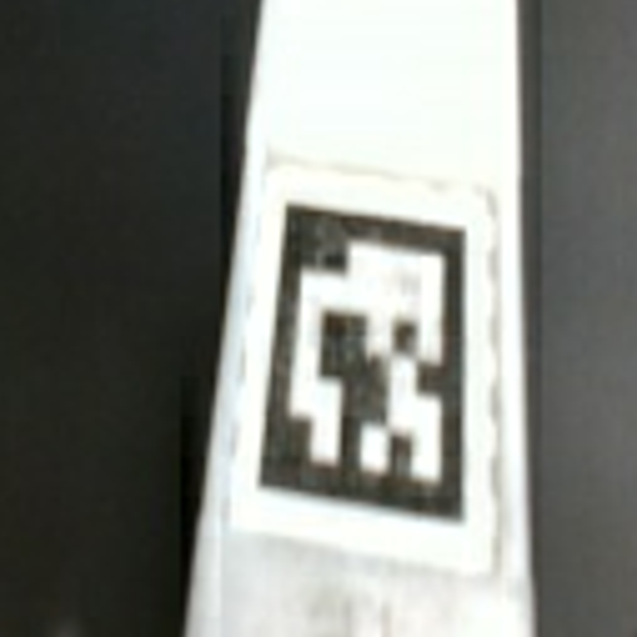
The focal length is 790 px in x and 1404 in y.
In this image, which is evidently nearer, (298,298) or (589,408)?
(298,298)

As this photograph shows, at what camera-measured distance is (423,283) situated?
8.4cm

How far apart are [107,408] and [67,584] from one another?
1.6 cm

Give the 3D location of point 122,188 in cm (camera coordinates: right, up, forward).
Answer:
(-3.2, 1.2, 12.8)

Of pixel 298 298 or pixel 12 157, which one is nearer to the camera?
pixel 298 298

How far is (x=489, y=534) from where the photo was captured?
0.075 m

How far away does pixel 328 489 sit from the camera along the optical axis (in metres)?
0.077

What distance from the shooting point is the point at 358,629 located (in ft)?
0.237

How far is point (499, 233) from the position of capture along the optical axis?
0.086 m

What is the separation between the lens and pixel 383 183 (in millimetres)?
89

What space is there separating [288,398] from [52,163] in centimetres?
6.7

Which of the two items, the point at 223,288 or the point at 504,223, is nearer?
the point at 504,223

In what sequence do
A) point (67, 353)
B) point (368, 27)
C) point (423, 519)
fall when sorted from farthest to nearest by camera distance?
point (67, 353)
point (368, 27)
point (423, 519)

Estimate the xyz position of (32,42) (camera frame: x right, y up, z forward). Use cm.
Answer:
(-5.1, 2.7, 13.9)

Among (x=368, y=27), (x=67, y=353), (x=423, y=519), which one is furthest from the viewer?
(x=67, y=353)

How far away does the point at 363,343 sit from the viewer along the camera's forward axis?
0.082m

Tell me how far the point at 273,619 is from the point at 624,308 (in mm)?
69

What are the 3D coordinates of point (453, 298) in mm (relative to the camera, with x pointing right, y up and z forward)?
(14, 1, 84)

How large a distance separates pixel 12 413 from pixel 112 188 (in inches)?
1.03

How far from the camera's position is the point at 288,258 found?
0.282 ft

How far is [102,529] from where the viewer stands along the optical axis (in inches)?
4.29

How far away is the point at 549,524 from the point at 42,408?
0.072 m

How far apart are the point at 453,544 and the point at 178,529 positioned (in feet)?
0.153
